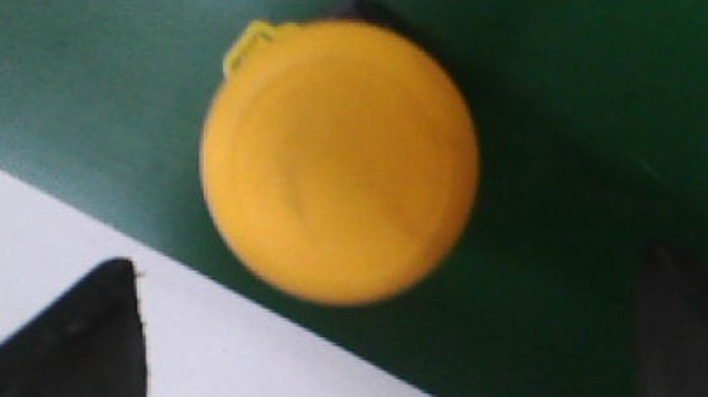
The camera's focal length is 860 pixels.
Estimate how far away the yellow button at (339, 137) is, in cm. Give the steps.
Real size ≈ 4.2 cm
Opposite edges: (339, 21), (339, 303)
Size in pixels = 303 - 21 = 282 px
Distance from the camera = focal length · real size / size in pixels = 860 · 4.2 / 282 = 12.8 cm
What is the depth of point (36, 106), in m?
0.20
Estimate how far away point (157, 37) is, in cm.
19.3
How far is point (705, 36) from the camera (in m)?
0.19
